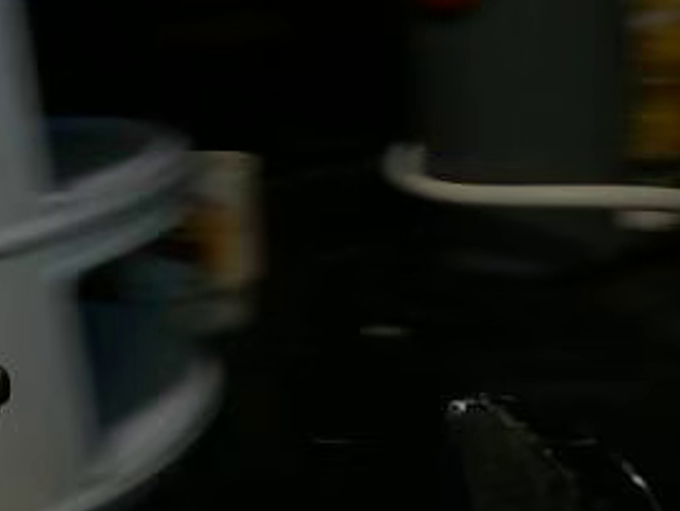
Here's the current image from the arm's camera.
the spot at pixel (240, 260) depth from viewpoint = 51cm.
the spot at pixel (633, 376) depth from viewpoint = 44cm.
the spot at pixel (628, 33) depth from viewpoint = 54cm.
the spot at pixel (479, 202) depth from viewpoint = 52cm.
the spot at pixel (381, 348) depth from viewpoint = 48cm.
